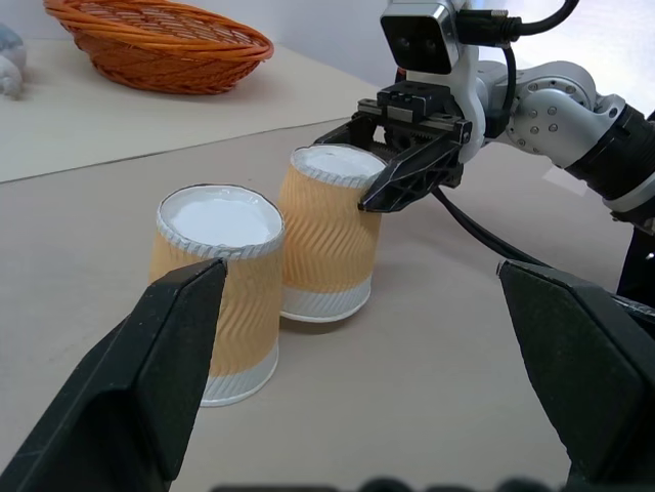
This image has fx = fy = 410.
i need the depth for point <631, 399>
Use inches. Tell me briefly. Point <631, 399> sits 2.4 in from the camera.
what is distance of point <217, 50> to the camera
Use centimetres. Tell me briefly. Point <217, 50> is at a depth of 47.3 cm.
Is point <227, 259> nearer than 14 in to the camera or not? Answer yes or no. Yes
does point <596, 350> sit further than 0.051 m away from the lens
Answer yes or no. Yes
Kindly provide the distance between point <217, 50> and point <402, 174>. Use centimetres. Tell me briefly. A straight line from point <217, 50> to point <402, 174> would be 36.0 cm long.
